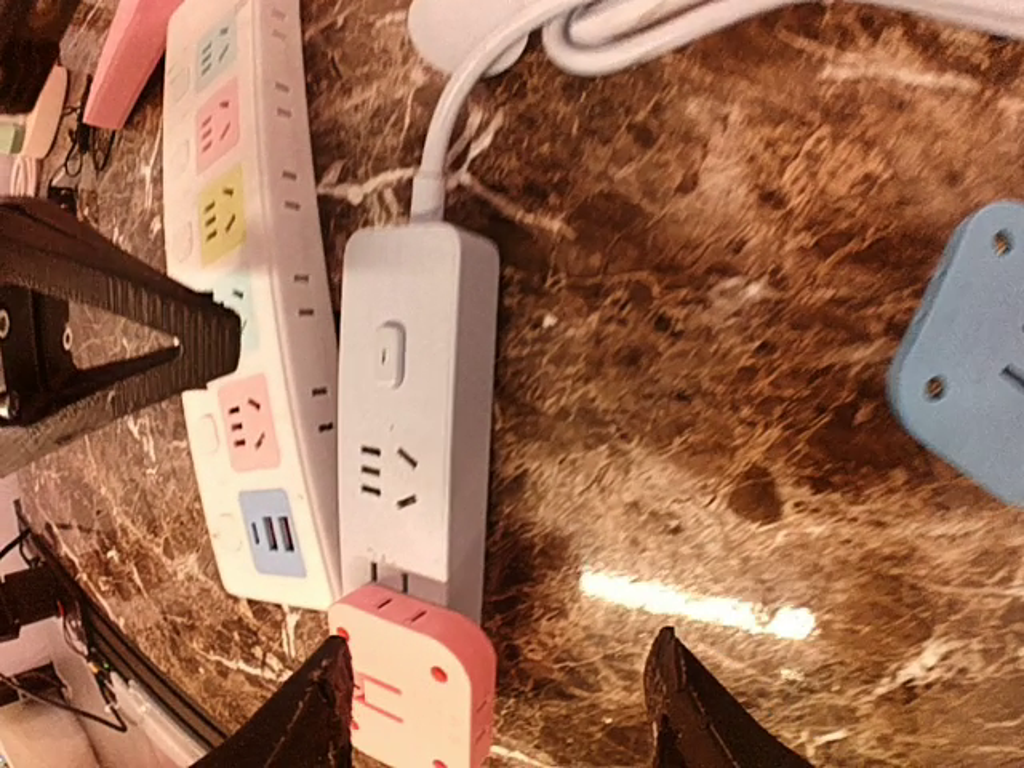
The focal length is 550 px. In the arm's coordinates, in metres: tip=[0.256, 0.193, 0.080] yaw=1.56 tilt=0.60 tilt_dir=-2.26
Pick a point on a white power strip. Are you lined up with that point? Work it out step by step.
White power strip: at (288, 328)
Going straight down, the gripper lands at: (615, 540)
Gap right in the image ~ -0.107 m
Gap up in the image ~ 0.065 m
Image right, in the arm's axes = (cos(yaw), sin(yaw)) = (cos(1.56), sin(1.56)) = (0.011, 1.000)
Image up, in the arm's axes = (-sin(yaw), cos(yaw)) = (-1.000, 0.011)
Move = gap right * image right + gap up * image up = -0.107 * (0.011, 1.000) + 0.065 * (-1.000, 0.011) = (-0.066, -0.106) m
Goal = tip + move = (0.256, 0.193) + (-0.066, -0.106) = (0.190, 0.087) m
Distance to move = sqrt((-0.066)**2 + (-0.106)**2) = 0.125 m
Lined up (within 0.02 m)? 0.125 >= 0.02, so no
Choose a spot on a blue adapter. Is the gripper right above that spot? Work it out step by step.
Blue adapter: at (967, 352)
Going straight down, the gripper lands at: (615, 540)
Gap right in the image ~ 0.093 m
Gap up in the image ~ 0.058 m
Image right, in the arm's axes = (cos(yaw), sin(yaw)) = (cos(1.56), sin(1.56)) = (0.011, 1.000)
Image up, in the arm's axes = (-sin(yaw), cos(yaw)) = (-1.000, 0.011)
Move = gap right * image right + gap up * image up = 0.093 * (0.011, 1.000) + 0.058 * (-1.000, 0.011) = (-0.057, 0.094) m
Goal = tip + move = (0.256, 0.193) + (-0.057, 0.094) = (0.199, 0.287) m
Distance to move = sqrt((-0.057)**2 + 0.094**2) = 0.110 m
Lined up (within 0.02 m)? 0.110 >= 0.02, so no
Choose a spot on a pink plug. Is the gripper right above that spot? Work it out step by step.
Pink plug: at (415, 677)
Going straight down, the gripper lands at: (615, 540)
Gap right in the image ~ -0.045 m
Gap up in the image ~ -0.037 m
Image right, in the arm's axes = (cos(yaw), sin(yaw)) = (cos(1.56), sin(1.56)) = (0.011, 1.000)
Image up, in the arm's axes = (-sin(yaw), cos(yaw)) = (-1.000, 0.011)
Move = gap right * image right + gap up * image up = -0.045 * (0.011, 1.000) + (-0.037) * (-1.000, 0.011) = (0.037, -0.045) m
Goal = tip + move = (0.256, 0.193) + (0.037, -0.045) = (0.293, 0.148) m
Distance to move = sqrt(0.037**2 + (-0.045)**2) = 0.058 m
Lined up (within 0.02 m)? 0.058 >= 0.02, so no
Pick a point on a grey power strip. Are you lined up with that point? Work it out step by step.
Grey power strip: at (415, 418)
Going straight down, the gripper lands at: (615, 540)
Gap right in the image ~ -0.050 m
Gap up in the image ~ 0.037 m
Image right, in the arm's axes = (cos(yaw), sin(yaw)) = (cos(1.56), sin(1.56)) = (0.011, 1.000)
Image up, in the arm's axes = (-sin(yaw), cos(yaw)) = (-1.000, 0.011)
Move = gap right * image right + gap up * image up = -0.050 * (0.011, 1.000) + 0.037 * (-1.000, 0.011) = (-0.038, -0.050) m
Goal = tip + move = (0.256, 0.193) + (-0.038, -0.050) = (0.218, 0.143) m
Distance to move = sqrt((-0.038)**2 + (-0.050)**2) = 0.063 m
Lined up (within 0.02 m)? 0.063 >= 0.02, so no
